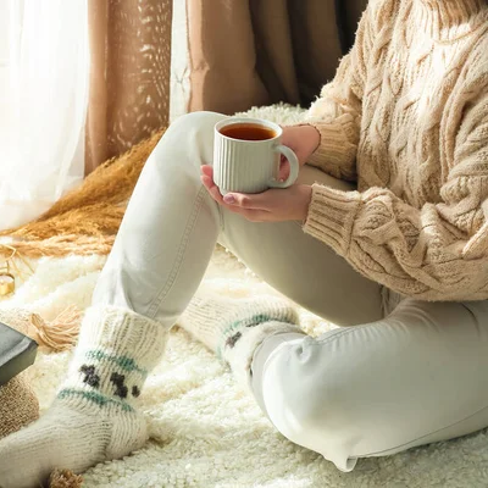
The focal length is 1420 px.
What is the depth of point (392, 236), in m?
1.925
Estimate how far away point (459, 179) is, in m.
1.910
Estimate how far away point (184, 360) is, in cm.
242.8
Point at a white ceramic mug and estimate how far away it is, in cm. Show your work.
Pixel: (250, 159)
Endpoints: (214, 153), (299, 166)
Span in the image = sqrt((299 - 214)^2 + (166 - 153)^2) = 86 px
True span: about 11.5 cm
Depth = focal length * true span / span in the image = 1420 * 11.5 / 86 = 189.9 cm
